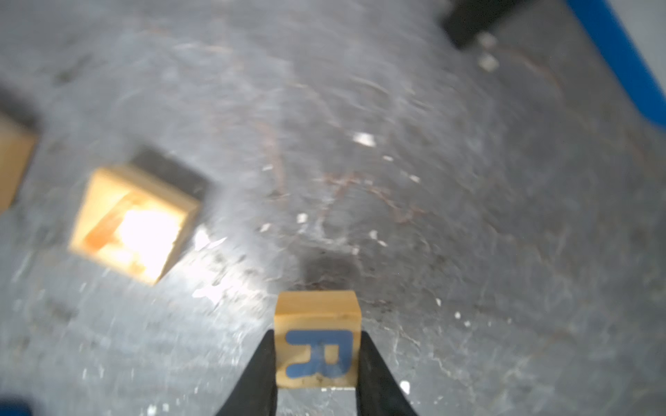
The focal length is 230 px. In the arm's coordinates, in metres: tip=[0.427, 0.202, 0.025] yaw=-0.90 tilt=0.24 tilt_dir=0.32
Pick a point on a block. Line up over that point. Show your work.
Block: at (317, 318)
Spot straight below the gripper: (322, 341)
Offset right in the picture ≈ -0.002 m
Offset up in the picture ≈ 0.018 m
Picture right, in the arm's axes = (cos(yaw), sin(yaw)) = (cos(-0.90), sin(-0.90)) = (0.622, -0.783)
Picture up, in the arm's axes = (-sin(yaw), cos(yaw)) = (0.783, 0.622)
Move = offset right · picture right + offset up · picture up = -0.002 · (0.622, -0.783) + 0.018 · (0.783, 0.622) = (0.013, 0.013) m
Target = tip + move = (0.427, 0.202) + (0.013, 0.013) = (0.440, 0.215) m
Length of the move = √(0.013² + 0.013²) = 0.018 m
Already lined up (within 0.02 m)? 0.018 < 0.02, so yes
